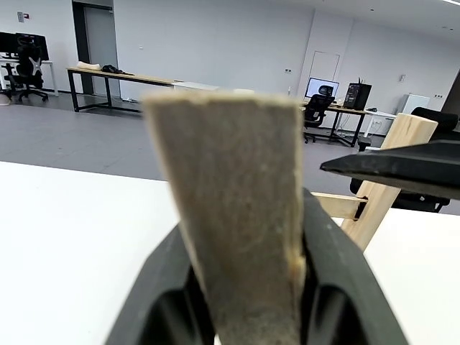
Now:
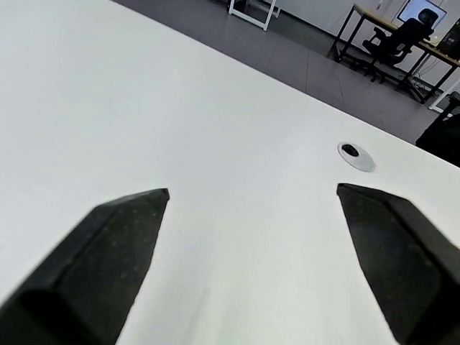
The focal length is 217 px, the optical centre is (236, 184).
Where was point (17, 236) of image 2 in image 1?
out of view
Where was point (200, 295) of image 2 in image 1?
out of view
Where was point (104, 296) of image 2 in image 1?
on the gripper
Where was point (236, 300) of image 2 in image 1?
out of view
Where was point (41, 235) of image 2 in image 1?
out of view
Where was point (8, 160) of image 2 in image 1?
out of view
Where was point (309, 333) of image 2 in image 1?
out of view
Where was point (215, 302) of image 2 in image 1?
out of view
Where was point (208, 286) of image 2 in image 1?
out of view
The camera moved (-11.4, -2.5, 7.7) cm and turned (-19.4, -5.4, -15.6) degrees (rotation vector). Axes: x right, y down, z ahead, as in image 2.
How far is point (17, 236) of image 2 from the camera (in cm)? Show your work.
Same point in image 1: out of view, so can't triangulate
Estimated depth ~ 15.1 cm
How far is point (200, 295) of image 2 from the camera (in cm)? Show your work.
Same point in image 1: out of view, so can't triangulate
Estimated depth ~ 16.0 cm
